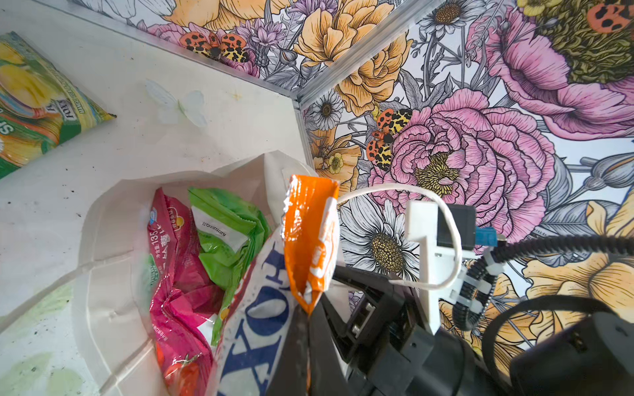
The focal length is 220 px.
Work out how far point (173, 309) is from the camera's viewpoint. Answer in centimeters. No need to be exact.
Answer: 30 cm.
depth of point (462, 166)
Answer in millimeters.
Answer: 490 mm.
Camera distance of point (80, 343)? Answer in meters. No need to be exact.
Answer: 0.26 m.
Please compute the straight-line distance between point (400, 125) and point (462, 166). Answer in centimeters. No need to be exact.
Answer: 17 cm.
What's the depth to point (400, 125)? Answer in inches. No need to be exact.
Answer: 23 in.
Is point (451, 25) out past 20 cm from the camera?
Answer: Yes.
